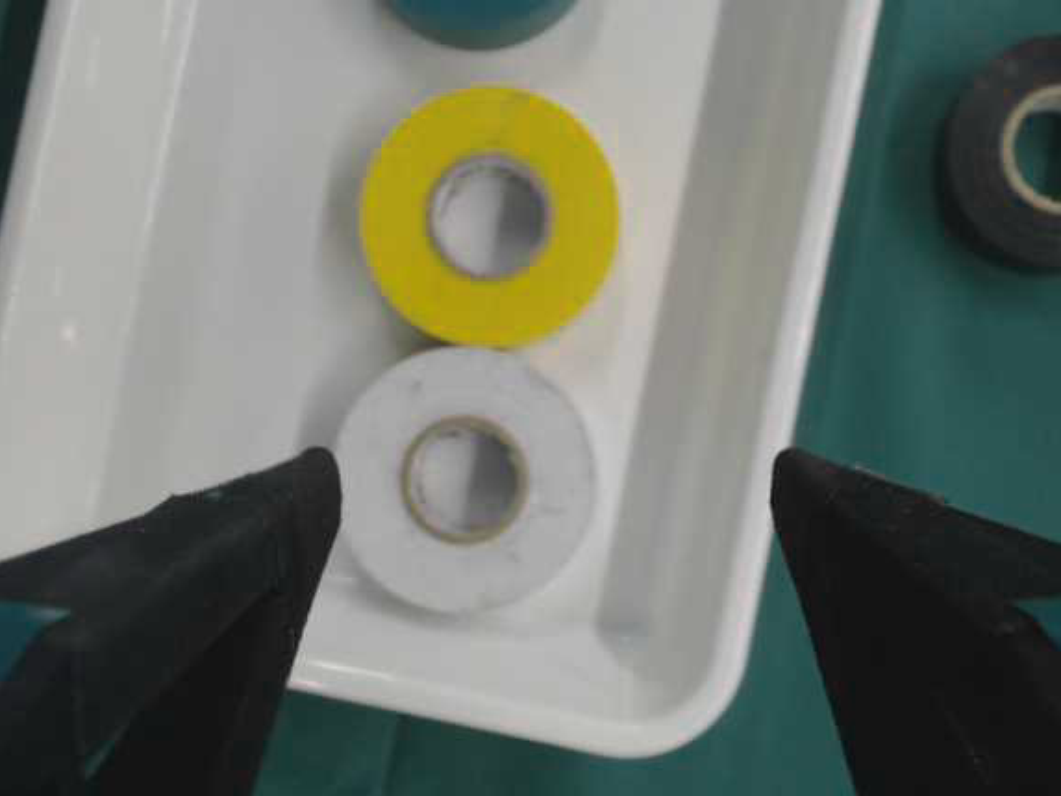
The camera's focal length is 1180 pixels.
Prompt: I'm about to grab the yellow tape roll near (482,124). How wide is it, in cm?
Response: 7.4 cm

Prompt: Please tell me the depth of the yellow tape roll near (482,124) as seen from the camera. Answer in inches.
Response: 13.3 in

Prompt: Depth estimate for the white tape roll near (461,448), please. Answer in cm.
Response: 36.0 cm

